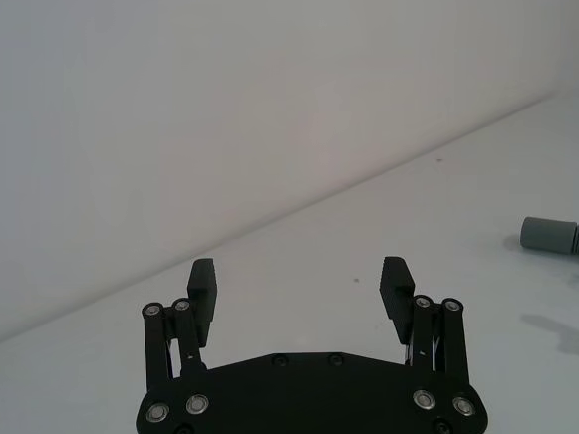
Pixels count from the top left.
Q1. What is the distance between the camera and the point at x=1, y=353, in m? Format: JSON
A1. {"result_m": 0.386}

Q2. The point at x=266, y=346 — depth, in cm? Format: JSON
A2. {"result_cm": 34.7}

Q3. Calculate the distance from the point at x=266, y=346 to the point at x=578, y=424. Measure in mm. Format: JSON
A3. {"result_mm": 229}

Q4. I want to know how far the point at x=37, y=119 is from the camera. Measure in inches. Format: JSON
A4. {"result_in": 13.5}

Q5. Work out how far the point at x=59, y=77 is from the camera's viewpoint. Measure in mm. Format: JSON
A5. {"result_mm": 338}

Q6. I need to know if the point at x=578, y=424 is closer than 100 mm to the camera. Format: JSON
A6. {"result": false}

